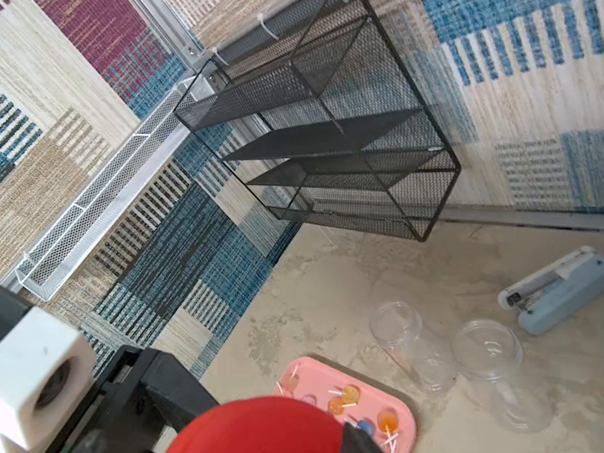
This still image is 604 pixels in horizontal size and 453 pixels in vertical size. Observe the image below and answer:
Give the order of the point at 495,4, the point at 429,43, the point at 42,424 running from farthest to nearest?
the point at 429,43 → the point at 495,4 → the point at 42,424

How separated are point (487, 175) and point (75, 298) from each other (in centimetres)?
70.1

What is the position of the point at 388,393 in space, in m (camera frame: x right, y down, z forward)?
(0.105, 0.202, 0.499)

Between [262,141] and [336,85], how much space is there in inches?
5.97

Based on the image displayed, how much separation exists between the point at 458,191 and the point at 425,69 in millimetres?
206

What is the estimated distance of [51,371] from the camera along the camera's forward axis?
4.11 inches

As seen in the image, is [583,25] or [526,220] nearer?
[583,25]

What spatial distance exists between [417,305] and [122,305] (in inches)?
20.68

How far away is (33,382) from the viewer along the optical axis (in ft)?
0.327

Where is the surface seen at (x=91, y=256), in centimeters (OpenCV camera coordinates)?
(-39.5, 5.1, 62.4)

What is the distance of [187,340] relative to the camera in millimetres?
774

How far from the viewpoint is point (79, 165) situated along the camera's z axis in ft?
1.974

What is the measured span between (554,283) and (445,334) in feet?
0.419

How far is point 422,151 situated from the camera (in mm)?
566

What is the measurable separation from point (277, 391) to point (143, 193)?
42.2 centimetres

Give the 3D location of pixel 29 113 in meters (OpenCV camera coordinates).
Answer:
(-0.454, -0.178, 0.544)

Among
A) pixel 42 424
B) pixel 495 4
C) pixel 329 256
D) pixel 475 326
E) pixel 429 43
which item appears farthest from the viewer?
pixel 329 256

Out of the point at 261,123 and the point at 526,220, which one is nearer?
the point at 526,220

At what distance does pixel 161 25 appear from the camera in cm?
67.1

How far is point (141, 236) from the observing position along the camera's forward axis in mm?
687

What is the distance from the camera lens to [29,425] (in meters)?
0.100

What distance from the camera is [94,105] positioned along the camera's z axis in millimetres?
613

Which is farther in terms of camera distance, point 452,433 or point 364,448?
point 452,433
